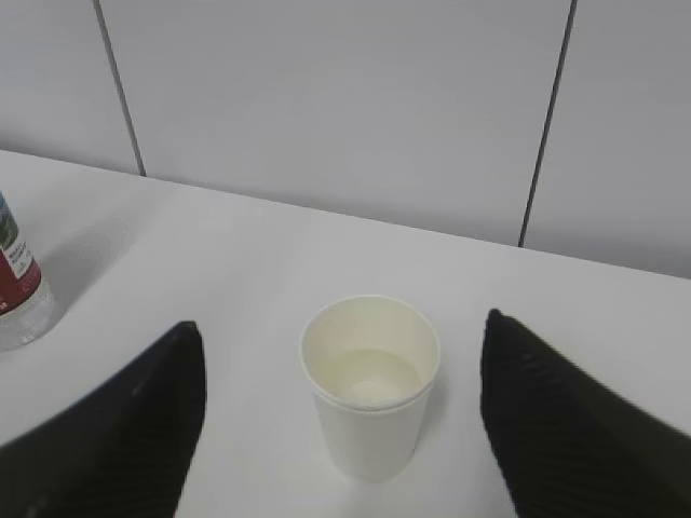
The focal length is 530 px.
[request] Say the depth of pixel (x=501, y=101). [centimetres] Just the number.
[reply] 41
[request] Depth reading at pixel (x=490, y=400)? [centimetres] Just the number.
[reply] 11
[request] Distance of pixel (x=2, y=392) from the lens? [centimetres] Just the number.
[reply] 37
